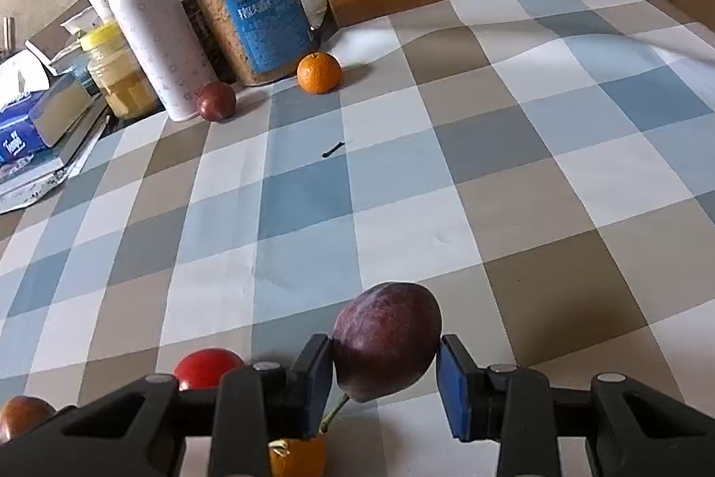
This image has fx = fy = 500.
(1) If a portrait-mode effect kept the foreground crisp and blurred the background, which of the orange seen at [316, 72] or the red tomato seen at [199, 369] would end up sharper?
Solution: the red tomato
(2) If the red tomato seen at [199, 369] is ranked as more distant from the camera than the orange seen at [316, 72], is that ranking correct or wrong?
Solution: wrong
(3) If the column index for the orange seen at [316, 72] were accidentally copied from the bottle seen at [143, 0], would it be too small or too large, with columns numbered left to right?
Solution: too small
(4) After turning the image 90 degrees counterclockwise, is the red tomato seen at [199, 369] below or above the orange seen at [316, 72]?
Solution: below
